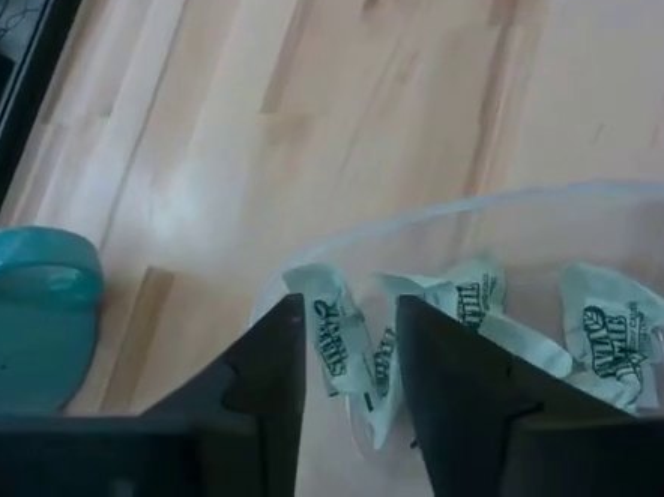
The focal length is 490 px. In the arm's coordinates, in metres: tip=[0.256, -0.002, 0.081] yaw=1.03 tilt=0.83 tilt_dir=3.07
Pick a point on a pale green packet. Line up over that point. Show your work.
Pale green packet: at (615, 311)
Going straight down, the gripper lands at: (437, 356)
Error right in the image: about 0.059 m
Error up in the image: about 0.009 m
Image right, in the arm's axes = (cos(yaw), sin(yaw)) = (cos(1.03), sin(1.03)) = (0.515, 0.857)
Image up, in the arm's axes = (-sin(yaw), cos(yaw)) = (-0.857, 0.515)
Move = error right * image right + error up * image up = 0.059 * (0.515, 0.857) + 0.009 * (-0.857, 0.515) = (0.023, 0.055) m
Target = tip + move = (0.256, -0.002) + (0.023, 0.055) = (0.279, 0.053) m
Length of the move = sqrt(0.023^2 + 0.055^2) = 0.060 m
Lined up before the move (within 0.02 m)? 0.060 >= 0.02, so no
